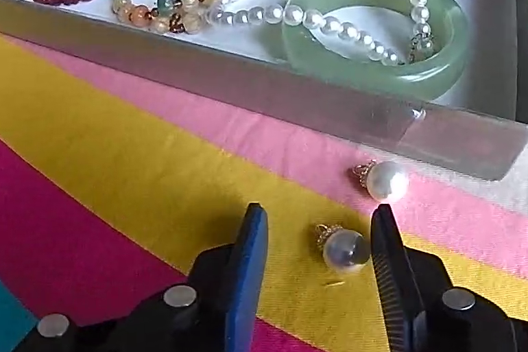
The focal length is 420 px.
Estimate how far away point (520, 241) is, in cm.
12.8
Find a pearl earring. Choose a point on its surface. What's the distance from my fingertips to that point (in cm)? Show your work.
Where the fingertips would meet: at (321, 231), depth ≈ 12.9 cm
Pearl earring: at (385, 180), depth ≈ 13.2 cm
Ahead = object depth - fingertip depth = 13.2 - 12.9 = 0.3 cm
Right of the fingertips ≈ 2.0 cm
Down from the fingertips ≈ -1.6 cm
Straight-line distance = √(ahead² + right² + down²) = √(0.3² + 2.0² + (-1.6)²) = 2.6 cm
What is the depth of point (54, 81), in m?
0.168
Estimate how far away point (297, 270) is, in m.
0.122
